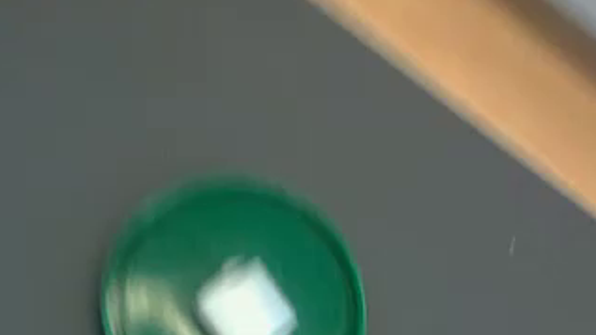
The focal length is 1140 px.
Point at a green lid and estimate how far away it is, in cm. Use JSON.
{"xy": [203, 228], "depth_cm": 38.5}
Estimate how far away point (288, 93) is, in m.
0.417
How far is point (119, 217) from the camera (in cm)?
38.0
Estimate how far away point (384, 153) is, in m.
0.423
